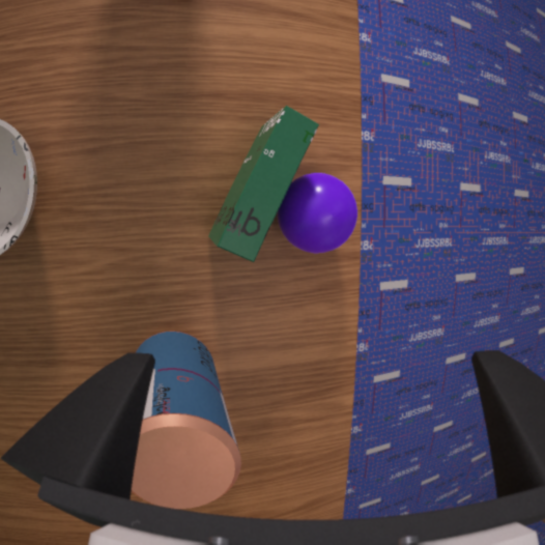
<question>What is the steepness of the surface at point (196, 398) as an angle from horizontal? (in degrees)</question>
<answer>90 deg</answer>
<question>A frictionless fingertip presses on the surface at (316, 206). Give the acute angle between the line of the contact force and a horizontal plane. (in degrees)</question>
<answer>65 deg</answer>
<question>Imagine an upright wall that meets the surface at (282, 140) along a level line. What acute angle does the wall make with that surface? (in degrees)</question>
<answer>90 deg</answer>
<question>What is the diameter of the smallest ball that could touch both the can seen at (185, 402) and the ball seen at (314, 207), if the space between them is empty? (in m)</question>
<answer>0.10 meters</answer>
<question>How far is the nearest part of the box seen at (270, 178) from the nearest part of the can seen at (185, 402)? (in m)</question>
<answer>0.07 meters</answer>
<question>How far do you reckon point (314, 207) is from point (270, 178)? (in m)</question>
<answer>0.04 meters</answer>
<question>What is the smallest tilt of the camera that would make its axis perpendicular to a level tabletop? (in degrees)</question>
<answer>18 deg</answer>
